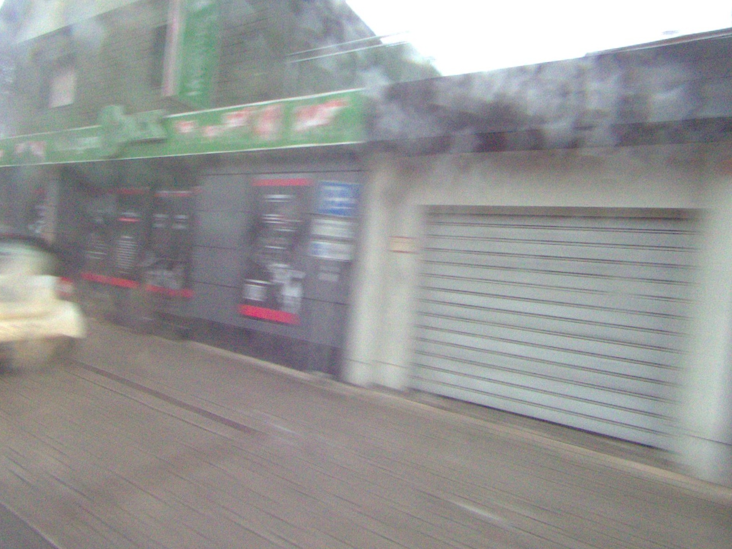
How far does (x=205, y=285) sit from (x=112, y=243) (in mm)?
3888

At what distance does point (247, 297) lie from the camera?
6.81 meters

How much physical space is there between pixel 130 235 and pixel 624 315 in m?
8.99

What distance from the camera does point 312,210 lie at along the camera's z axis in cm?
586

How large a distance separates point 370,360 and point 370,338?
281mm

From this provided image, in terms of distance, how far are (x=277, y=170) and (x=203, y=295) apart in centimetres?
229

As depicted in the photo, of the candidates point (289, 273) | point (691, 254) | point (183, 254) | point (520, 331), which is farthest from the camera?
point (183, 254)

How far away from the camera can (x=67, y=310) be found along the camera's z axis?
16.5 feet

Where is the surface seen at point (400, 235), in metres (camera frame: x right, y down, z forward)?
(0.45, -0.49, 6.04)

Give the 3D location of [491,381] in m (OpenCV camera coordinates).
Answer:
(1.54, 1.28, 5.62)

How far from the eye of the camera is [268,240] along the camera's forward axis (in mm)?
6676

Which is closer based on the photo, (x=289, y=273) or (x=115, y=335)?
(x=289, y=273)

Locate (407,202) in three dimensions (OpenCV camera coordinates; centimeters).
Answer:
(54, -91, 601)

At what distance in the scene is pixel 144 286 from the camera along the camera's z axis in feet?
30.1

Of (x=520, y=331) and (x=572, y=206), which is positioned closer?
(x=572, y=206)

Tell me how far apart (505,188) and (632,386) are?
2.48 m

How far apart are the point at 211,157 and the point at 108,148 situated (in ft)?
8.34

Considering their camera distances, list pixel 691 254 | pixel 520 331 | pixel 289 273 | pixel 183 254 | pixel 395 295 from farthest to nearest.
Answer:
1. pixel 183 254
2. pixel 289 273
3. pixel 395 295
4. pixel 520 331
5. pixel 691 254

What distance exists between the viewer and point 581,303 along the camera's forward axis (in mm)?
5190

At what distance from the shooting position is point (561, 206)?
5092 millimetres

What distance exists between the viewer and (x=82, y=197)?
1013 centimetres

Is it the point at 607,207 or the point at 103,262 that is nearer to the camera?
the point at 607,207

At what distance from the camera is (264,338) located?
6506mm
